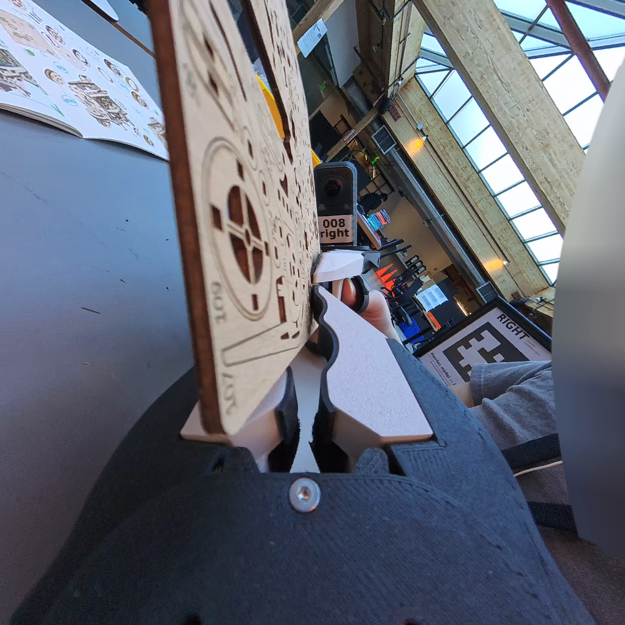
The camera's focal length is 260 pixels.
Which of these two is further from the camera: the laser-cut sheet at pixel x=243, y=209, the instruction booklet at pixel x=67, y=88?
instruction booklet
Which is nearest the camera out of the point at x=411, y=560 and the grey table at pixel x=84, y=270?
point at x=411, y=560
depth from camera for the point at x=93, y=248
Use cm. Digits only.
14.0
